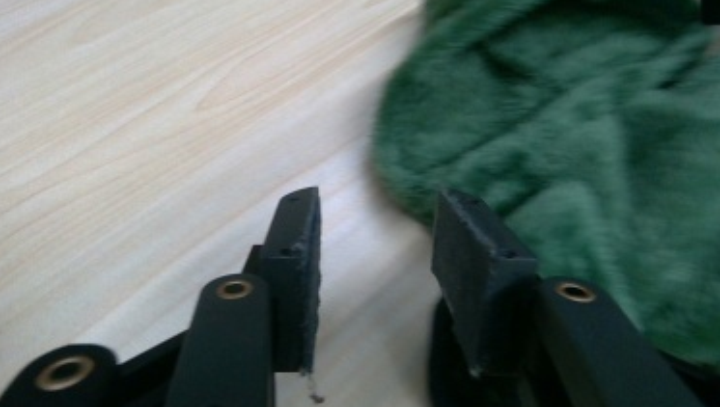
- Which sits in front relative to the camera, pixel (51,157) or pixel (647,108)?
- Pixel (647,108)
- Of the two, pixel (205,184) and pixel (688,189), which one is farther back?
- Pixel (205,184)
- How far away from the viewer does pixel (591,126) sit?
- 13.0 centimeters
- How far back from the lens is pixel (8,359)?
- 12.0 centimeters
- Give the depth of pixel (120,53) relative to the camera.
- 18.0 centimeters
